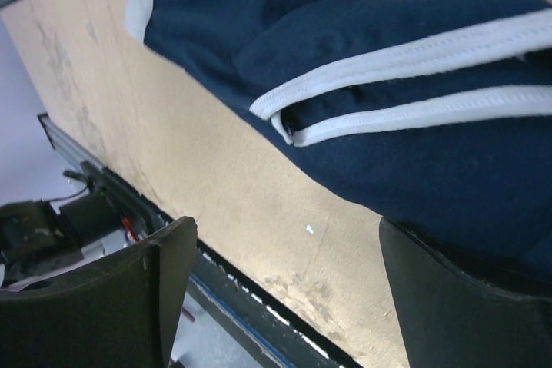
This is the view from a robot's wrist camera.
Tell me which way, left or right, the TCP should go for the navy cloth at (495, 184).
right
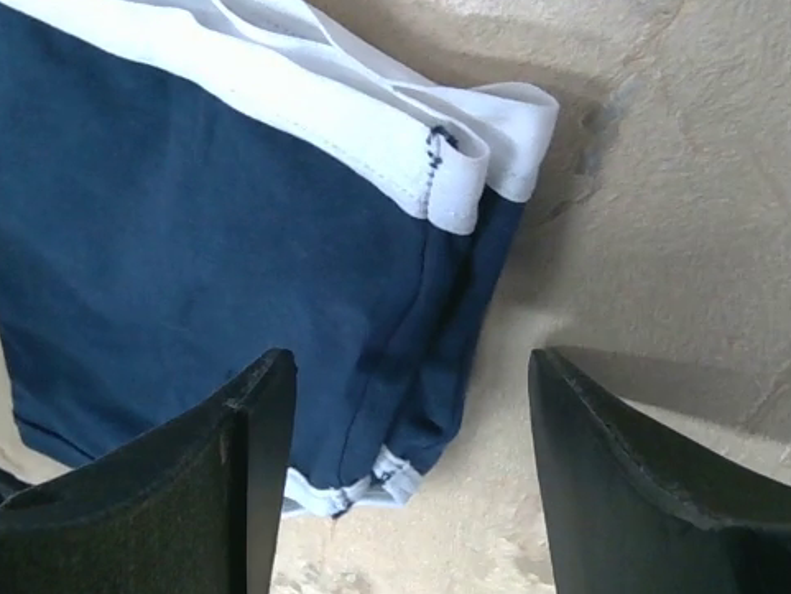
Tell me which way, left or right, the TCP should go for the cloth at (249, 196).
left
